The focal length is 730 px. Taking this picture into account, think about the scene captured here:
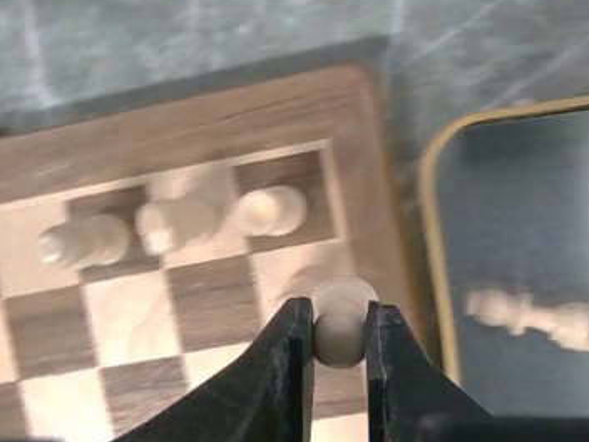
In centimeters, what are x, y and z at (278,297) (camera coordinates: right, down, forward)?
(-0.5, 2.6, 24.9)

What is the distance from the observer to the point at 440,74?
0.849 feet

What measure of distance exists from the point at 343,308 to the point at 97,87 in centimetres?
17.6

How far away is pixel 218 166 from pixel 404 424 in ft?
0.586

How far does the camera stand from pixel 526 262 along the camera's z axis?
0.253m

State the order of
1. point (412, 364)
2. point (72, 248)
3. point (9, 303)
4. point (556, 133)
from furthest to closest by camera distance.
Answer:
point (9, 303), point (556, 133), point (72, 248), point (412, 364)

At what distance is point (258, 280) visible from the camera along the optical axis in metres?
0.250

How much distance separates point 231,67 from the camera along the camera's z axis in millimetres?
274

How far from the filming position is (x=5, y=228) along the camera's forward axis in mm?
267

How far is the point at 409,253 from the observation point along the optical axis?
0.243 m

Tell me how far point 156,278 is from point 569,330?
14.2 cm

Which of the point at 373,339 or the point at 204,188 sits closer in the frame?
the point at 373,339

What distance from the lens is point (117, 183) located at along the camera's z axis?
0.258 meters

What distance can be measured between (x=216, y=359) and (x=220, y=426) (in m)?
0.172

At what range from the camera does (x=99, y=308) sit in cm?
26.2

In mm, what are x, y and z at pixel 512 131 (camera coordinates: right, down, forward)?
(77, -32, 250)

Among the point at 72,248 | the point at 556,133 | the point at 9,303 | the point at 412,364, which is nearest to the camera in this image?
the point at 412,364

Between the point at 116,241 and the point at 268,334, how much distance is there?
0.136 m

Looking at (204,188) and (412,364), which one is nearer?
(412,364)

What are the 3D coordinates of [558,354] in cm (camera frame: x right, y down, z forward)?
(9.5, 4.8, 25.1)

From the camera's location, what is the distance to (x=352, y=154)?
0.792 ft
